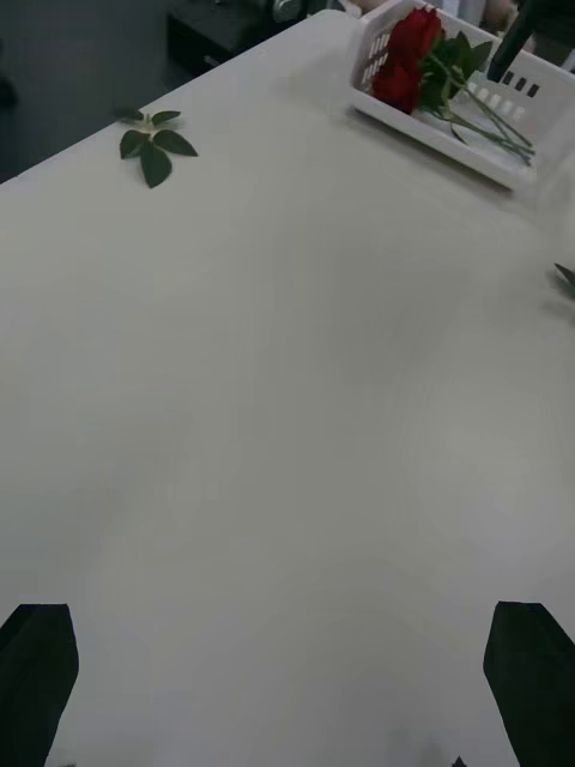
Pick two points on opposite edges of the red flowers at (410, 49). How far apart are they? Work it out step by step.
Physical span ≈ 16.1 cm
Opposite edges: (390, 104), (425, 8)
Apparent span = sqrt((425 - 390)^2 + (104 - 8)^2) = 102 px
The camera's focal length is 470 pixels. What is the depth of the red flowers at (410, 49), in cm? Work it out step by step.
Distance from the camera = focal length * physical span / apparent span = 470 * 16.1 / 102 = 74.2 cm
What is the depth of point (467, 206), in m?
0.696
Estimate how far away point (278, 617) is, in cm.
33.2
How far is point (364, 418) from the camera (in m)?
0.443
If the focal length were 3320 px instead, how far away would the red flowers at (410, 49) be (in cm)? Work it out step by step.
Distance from the camera = focal length * physical span / apparent span = 3320 * 16.1 / 102 = 524.0 cm
